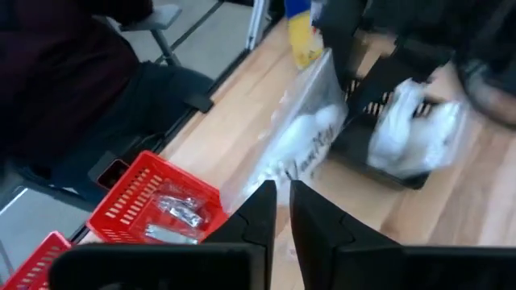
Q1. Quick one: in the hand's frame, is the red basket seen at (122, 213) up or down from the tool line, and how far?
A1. 15.1 centimeters down

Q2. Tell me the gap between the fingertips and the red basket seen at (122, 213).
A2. 31.4 centimeters

